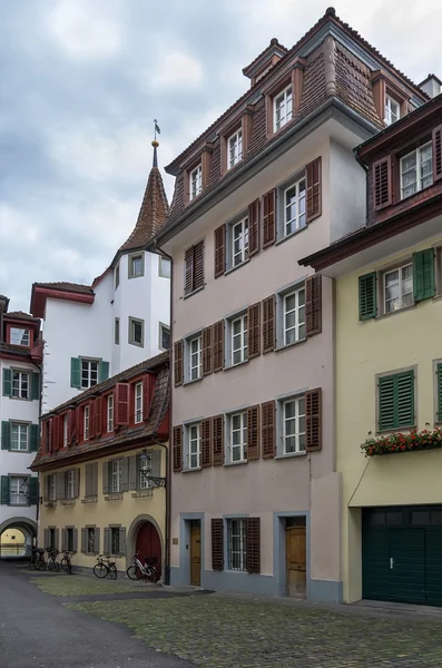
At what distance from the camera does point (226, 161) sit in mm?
24703

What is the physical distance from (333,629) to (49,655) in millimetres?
4784

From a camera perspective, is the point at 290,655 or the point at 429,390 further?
the point at 429,390

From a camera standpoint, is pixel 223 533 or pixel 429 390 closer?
pixel 429 390

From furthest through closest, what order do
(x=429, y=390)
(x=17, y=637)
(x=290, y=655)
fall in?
(x=429, y=390) > (x=17, y=637) > (x=290, y=655)

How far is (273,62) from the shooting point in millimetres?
26422

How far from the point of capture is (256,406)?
21797 mm

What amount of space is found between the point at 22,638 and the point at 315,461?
8056 millimetres

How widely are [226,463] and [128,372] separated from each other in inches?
393

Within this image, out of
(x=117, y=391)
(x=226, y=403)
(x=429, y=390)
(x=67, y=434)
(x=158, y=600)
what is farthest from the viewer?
(x=67, y=434)

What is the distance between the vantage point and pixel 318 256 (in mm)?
18859

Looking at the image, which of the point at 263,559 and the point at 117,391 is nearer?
the point at 263,559

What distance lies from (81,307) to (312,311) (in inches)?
1005

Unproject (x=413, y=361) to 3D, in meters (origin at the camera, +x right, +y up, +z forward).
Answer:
(3.84, -0.54, 16.78)

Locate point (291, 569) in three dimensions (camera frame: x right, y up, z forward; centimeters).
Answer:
(168, -564, 2017)

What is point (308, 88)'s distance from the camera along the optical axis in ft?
69.3

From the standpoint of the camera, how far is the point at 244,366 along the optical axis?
22594 millimetres

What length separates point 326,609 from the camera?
1708 cm

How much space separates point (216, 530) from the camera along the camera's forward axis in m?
23.1

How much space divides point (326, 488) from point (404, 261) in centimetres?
533

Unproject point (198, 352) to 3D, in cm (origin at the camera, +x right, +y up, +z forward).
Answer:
(-67, -56, 2547)

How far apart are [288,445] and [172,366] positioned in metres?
7.07

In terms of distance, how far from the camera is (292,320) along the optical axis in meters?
21.0
